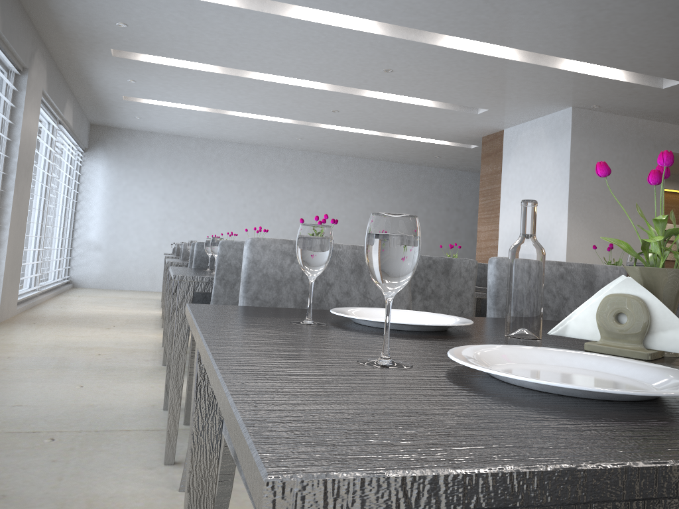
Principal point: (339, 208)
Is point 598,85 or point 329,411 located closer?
point 329,411

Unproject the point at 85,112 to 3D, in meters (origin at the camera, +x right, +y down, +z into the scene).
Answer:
(-3.55, -1.34, 8.20)

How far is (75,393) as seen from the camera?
110 inches

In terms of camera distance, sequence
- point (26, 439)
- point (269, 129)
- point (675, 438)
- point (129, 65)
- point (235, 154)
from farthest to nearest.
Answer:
point (235, 154) > point (269, 129) > point (129, 65) > point (26, 439) > point (675, 438)

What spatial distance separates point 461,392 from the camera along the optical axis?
1.46 ft

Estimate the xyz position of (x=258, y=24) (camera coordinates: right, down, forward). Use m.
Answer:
(-0.63, -1.44, 4.59)

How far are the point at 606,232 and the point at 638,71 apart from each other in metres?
1.91

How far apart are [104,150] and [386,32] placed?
600 centimetres

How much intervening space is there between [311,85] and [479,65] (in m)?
1.86

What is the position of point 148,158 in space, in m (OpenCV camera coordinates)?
(-3.01, -0.78, 9.26)

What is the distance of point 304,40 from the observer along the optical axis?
4847 millimetres

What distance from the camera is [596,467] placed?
0.30 meters

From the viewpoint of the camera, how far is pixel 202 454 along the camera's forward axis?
36.2 inches

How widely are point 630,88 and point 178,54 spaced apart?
166 inches

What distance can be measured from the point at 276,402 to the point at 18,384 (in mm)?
3027

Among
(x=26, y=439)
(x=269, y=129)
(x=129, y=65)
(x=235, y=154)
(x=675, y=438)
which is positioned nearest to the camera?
(x=675, y=438)

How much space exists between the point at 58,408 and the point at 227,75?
4112 millimetres

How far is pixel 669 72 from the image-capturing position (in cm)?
498

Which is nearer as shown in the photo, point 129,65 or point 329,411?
point 329,411

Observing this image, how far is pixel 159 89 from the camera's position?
673 centimetres

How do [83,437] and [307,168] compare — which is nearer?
[83,437]

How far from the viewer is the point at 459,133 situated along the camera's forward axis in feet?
25.7

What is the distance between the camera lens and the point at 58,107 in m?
6.33
